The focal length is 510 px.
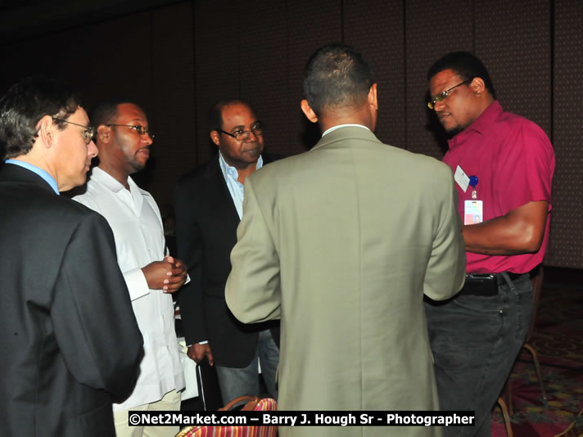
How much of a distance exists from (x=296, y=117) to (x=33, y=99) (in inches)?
214

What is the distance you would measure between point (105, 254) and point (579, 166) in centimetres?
523

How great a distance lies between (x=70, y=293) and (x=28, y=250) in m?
0.14

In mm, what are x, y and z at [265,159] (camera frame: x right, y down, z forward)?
(-140, -316, 2760)

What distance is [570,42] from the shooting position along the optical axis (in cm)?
511

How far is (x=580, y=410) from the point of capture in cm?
355

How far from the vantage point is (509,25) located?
5303 mm

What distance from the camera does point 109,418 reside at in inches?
55.9

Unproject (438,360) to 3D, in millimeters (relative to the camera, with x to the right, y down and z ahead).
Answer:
(579, 560, 2024)

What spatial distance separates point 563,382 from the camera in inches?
159

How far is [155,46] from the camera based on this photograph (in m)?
7.91

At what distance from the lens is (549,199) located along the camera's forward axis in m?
1.93

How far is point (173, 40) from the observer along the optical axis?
25.3 feet

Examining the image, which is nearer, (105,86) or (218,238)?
(218,238)

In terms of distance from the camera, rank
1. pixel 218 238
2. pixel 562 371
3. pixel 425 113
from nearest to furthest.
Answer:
1. pixel 218 238
2. pixel 562 371
3. pixel 425 113

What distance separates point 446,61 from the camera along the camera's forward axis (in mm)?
2182

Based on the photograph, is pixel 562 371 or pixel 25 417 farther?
pixel 562 371

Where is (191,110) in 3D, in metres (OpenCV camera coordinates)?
(-1.51, -1.62, 7.66)

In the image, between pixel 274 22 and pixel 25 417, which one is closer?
pixel 25 417

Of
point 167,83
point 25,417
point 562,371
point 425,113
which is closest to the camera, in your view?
point 25,417

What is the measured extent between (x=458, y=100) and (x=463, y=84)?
7 centimetres

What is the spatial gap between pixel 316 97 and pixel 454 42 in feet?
15.5

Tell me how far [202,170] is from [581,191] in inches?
170
